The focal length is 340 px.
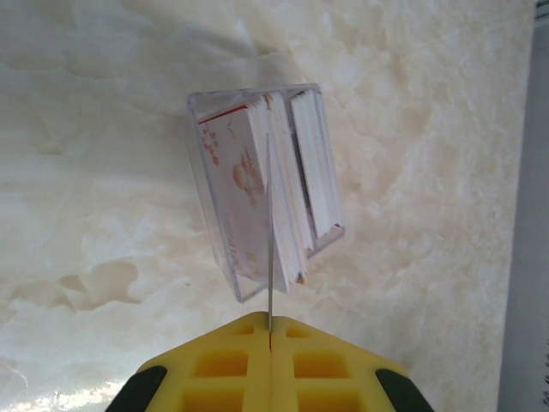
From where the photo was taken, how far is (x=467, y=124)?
42.4 centimetres

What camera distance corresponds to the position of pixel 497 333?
1.688 ft

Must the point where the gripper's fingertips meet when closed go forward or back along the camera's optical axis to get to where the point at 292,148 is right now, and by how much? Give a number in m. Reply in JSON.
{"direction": "forward", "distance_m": 0.082}

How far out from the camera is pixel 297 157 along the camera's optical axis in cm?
18.1

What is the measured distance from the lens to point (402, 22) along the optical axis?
1.098 ft

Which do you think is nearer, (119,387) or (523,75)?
(119,387)

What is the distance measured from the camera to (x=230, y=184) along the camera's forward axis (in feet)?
0.572

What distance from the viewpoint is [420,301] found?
1.253 ft

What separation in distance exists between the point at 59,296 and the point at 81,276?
0.014 meters

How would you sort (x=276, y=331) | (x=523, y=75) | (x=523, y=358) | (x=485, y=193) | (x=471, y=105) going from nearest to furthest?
(x=276, y=331)
(x=471, y=105)
(x=485, y=193)
(x=523, y=75)
(x=523, y=358)

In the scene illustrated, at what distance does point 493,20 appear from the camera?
45.0cm

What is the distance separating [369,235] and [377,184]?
0.050 metres

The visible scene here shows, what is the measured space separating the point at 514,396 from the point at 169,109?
70.4 cm

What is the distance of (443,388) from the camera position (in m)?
0.425

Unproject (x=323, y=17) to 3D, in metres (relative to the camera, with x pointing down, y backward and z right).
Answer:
(-0.156, -0.274, 0.045)

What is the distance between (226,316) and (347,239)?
13.1 centimetres

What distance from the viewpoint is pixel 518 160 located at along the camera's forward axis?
0.524 meters

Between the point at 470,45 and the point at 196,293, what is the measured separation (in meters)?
0.443

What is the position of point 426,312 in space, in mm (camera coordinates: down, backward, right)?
(120, -390, 184)

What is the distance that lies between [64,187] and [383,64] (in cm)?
29.1

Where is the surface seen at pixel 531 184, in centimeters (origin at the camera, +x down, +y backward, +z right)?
(-4.1, -55.3, 43.6)

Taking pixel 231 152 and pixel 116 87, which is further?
pixel 116 87

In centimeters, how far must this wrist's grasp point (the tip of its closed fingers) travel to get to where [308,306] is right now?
19.7

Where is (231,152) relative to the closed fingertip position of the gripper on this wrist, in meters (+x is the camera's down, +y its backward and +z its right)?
(-0.062, -0.073, -0.019)

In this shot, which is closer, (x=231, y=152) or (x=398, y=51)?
(x=231, y=152)

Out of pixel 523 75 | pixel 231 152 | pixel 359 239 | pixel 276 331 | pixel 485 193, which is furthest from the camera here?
pixel 523 75

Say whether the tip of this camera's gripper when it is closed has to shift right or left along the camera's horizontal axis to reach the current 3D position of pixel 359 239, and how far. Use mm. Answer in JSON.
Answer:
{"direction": "right", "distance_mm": 84}
